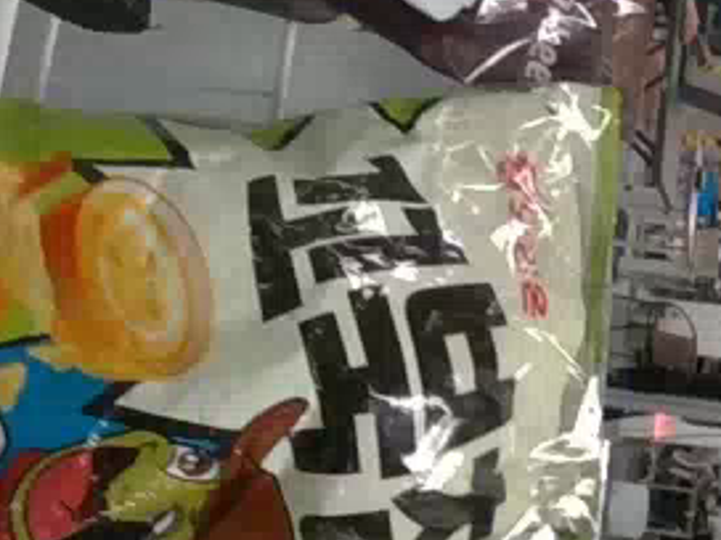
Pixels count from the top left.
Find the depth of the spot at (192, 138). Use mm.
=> Depth: 251 millimeters.
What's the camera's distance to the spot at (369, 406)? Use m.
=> The spot at (369, 406) sits about 0.229 meters away.
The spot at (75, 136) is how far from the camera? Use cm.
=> About 24.6 centimeters.
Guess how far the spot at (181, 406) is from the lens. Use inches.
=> 8.8 inches from the camera.
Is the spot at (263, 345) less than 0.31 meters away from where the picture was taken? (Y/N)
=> Y.
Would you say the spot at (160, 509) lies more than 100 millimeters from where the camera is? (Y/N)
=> Y.
